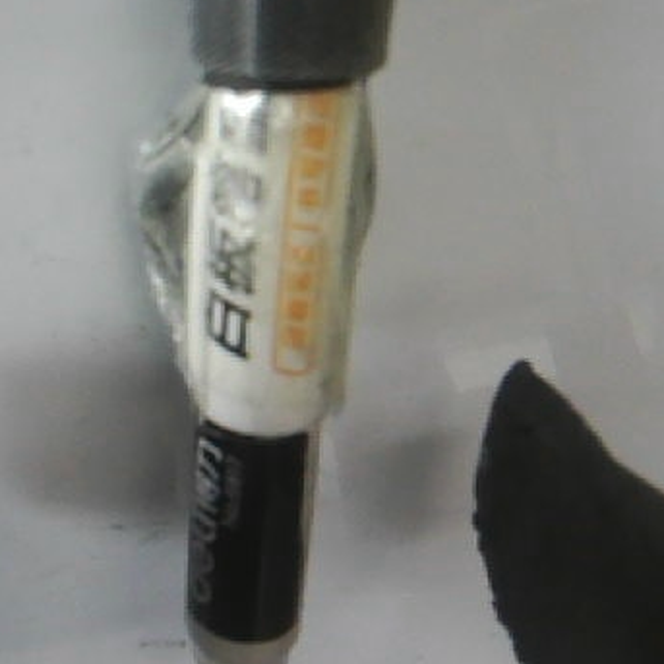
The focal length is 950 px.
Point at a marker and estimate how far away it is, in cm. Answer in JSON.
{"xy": [262, 171], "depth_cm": 9.7}
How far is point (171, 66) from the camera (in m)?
0.115
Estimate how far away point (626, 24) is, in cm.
12.0
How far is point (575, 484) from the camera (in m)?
0.090
